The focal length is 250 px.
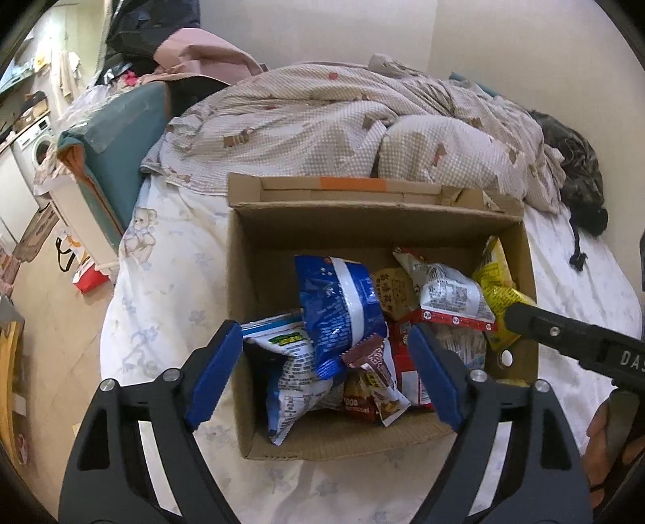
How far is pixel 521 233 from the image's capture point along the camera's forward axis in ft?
0.666

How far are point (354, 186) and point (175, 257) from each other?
293 mm

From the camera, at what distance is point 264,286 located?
0.839 feet

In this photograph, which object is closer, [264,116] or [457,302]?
[457,302]

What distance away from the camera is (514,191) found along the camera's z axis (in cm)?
41.1

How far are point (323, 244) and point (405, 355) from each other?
0.446ft

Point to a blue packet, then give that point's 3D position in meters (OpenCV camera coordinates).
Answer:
(342, 306), at (0.013, 0.033, 0.167)

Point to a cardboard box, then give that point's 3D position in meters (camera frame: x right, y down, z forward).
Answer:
(258, 257), at (-0.070, -0.001, 0.260)

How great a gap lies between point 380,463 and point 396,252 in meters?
0.233

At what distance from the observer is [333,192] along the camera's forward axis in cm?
35.1

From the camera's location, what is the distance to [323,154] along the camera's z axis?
17.24 inches

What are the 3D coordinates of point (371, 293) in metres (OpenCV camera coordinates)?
(0.033, 0.024, 0.169)

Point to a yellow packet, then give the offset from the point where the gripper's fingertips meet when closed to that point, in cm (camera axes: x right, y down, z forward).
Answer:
(500, 290), offset (17.2, -0.4, 6.6)

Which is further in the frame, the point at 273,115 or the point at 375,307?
the point at 273,115

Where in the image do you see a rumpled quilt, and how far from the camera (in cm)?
[342, 121], 42.7 cm

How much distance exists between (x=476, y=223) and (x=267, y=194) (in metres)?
0.271

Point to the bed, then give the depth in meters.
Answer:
(169,290), 0.294 meters

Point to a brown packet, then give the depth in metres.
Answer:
[375,374], 0.155 metres

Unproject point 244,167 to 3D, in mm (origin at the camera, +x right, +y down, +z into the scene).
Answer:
(-166, -190, 477)

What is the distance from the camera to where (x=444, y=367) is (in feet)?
0.253

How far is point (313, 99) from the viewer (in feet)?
1.633

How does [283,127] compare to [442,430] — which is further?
[283,127]

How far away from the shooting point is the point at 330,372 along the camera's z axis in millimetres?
153
